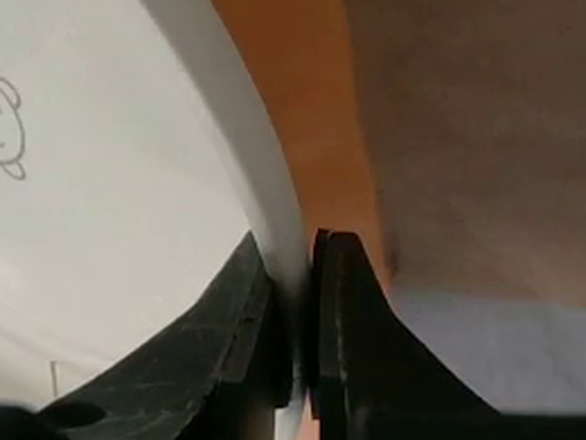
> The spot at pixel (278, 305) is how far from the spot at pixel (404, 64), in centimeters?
roughly 10 cm
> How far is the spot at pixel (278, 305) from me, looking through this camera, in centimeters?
roughly 11 cm
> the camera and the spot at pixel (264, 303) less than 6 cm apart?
nope
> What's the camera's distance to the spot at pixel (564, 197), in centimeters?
roughly 19 cm
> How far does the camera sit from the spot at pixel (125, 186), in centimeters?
roughly 16 cm
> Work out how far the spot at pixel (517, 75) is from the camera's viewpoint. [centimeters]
roughly 18 cm
